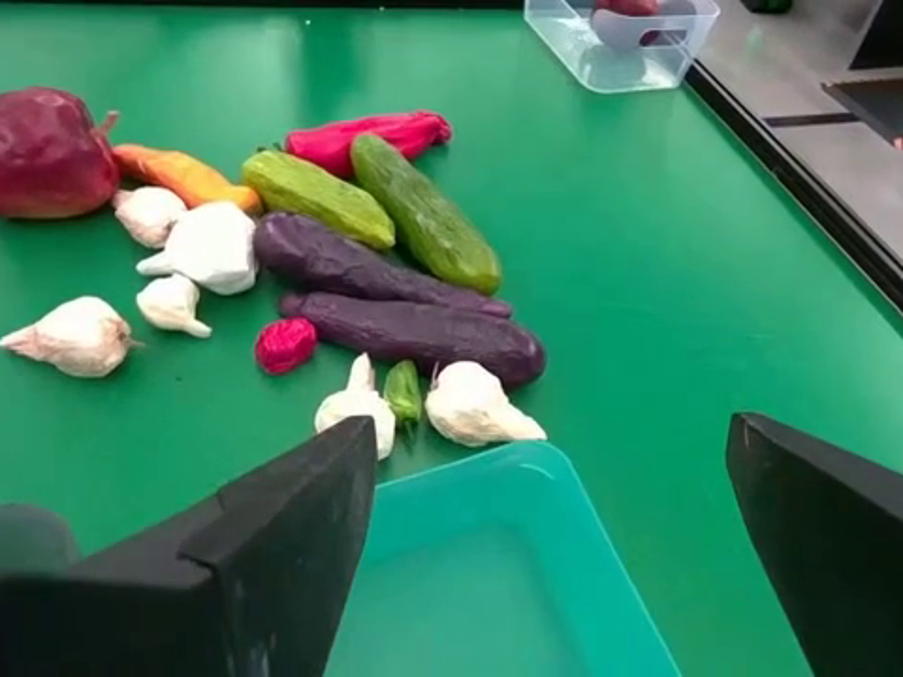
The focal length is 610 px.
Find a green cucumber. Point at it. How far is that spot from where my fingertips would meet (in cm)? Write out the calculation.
Where the fingertips would meet: at (564, 444), depth ≈ 10.9 cm
Green cucumber: at (444, 243), depth ≈ 39.8 cm
Forward = object depth - fingertip depth = 39.8 - 10.9 = 28.9 cm
Right of the fingertips ≈ -5.0 cm
Down from the fingertips ≈ -8.1 cm
Distance = √(forward² + right² + down²) = √(28.9² + (-5.0)² + (-8.1)²) = 30.4 cm
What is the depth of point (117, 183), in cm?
40.4
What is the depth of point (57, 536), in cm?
21.0
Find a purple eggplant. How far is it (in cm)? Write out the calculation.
Pixel: (399, 330)
Edges: (280, 312), (543, 359)
Span in the image = √((543 - 280)² + (359 - 312)²) = 267 px
True span ≈ 16.2 cm
Depth = focal length · true span / span in the image = 610 · 16.2 / 267 = 37.0 cm
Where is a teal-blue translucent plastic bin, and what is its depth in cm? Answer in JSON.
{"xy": [495, 595], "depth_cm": 29.5}
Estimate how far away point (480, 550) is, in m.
0.306
